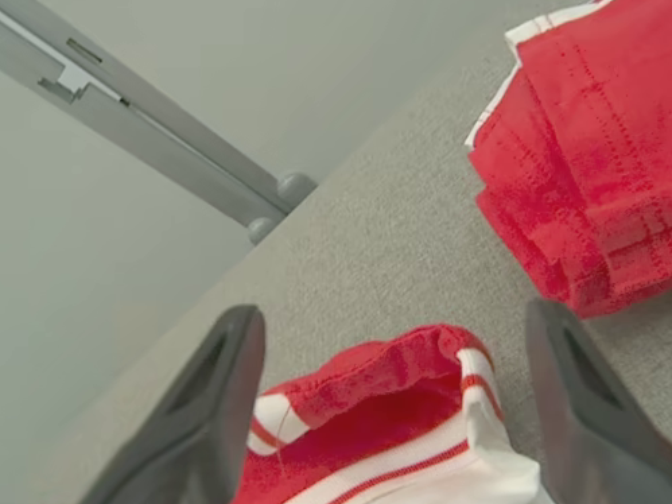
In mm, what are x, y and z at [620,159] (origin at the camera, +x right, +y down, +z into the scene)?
(79, -25, 181)

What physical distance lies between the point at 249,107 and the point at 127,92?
0.402 ft

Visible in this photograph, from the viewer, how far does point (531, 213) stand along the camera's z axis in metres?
0.208

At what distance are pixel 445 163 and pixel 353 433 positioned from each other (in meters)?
0.160

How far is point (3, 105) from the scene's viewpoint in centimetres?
65.5

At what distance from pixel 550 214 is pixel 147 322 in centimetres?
70.0

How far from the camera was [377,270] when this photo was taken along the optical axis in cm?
31.7

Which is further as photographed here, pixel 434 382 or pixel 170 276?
pixel 170 276

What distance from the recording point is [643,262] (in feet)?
0.551

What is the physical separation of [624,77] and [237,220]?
2.008 ft

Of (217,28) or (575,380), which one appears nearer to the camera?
(575,380)

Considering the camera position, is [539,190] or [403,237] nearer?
[539,190]

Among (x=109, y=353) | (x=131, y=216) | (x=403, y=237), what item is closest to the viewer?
(x=403, y=237)

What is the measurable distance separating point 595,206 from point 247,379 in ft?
0.403

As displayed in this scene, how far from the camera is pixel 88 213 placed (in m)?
0.734

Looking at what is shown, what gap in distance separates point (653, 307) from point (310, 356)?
16.5cm

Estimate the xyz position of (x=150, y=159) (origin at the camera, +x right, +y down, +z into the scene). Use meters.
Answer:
(-0.195, -0.097, 0.715)

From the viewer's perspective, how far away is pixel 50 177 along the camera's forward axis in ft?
2.309

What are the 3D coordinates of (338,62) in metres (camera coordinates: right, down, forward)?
(0.004, -0.197, 0.701)

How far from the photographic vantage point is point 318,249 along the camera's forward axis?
0.375 metres

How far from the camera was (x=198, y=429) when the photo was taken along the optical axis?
82 millimetres

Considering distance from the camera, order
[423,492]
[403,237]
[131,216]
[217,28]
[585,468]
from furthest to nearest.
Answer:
[131,216]
[217,28]
[403,237]
[423,492]
[585,468]

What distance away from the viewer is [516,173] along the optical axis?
0.213 meters
